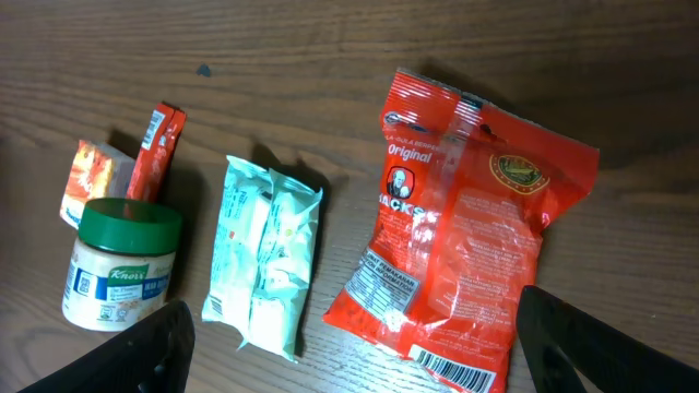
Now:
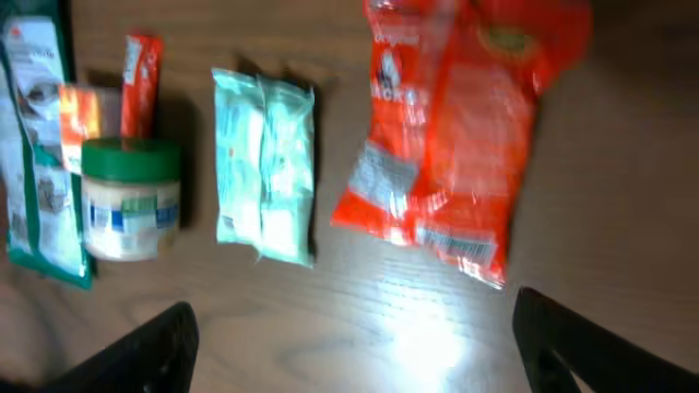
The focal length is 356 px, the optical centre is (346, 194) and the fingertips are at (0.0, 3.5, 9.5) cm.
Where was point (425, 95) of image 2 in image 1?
[432, 212]
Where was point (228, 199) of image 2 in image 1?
[221, 279]
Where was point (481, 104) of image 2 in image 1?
[487, 230]
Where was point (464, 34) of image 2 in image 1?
[476, 160]
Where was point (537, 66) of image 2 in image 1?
[545, 201]
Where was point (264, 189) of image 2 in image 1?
[259, 275]
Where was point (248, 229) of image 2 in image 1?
[236, 314]
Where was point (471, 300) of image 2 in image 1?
out of view
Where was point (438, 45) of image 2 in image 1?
[449, 166]
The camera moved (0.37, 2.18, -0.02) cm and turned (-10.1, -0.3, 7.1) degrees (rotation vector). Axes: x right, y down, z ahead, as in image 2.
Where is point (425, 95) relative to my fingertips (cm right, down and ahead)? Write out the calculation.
Same point in image 1: (432, 212)
Lens distortion: small
With the camera's turn undone = (432, 212) rotated by (10.1, 0.3, -7.1) degrees = (432, 138)
Parallax in y = 138 - 95 = 43 px
Pixels from centre = 138 - 194 = -56 px
Depth = (focal length × move down - pixels from centre × move ahead) / parallax = (356 × 2.18 - (-56) × (-0.02)) / 43 = (776.08 - 1.12) / 43 = 774.96 / 43 = 18.0 cm
Right of the camera = (x - centre x) × depth / focal length = (425 - 346) × 18.0 / 356 = 4.0 cm
Down from the camera = (y - centre y) × depth / focal length = (95 - 194) × 18.0 / 356 = -5.0 cm
Offset = (right, down, depth) - fingertips = (4.0, -5.0, 18.0) - (0.0, 3.5, 9.5) = (4.0, -8.5, 8.5) cm
If I closed now, would that point be between the fingertips? no
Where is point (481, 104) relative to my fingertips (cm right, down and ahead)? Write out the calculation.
Same point in image 1: (487, 230)
Lens distortion: small
With the camera's turn undone = (487, 230) rotated by (10.1, 0.3, -7.1) degrees = (489, 149)
Parallax in y = 149 - 104 = 45 px
Pixels from centre = 149 - 194 = -45 px
Depth = (focal length × move down - pixels from centre × move ahead) / parallax = (356 × 2.18 - (-45) × (-0.02)) / 45 = (776.08 - 0.9) / 45 = 775.18 / 45 = 17.2 cm
Right of the camera = (x - centre x) × depth / focal length = (481 - 346) × 17.2 / 356 = 6.5 cm
Down from the camera = (y - centre y) × depth / focal length = (104 - 194) × 17.2 / 356 = -4.3 cm
Offset = (right, down, depth) - fingertips = (6.5, -4.3, 17.2) - (0.0, 3.5, 9.5) = (6.5, -7.8, 7.7) cm
If I closed now, would that point be between the fingertips? no
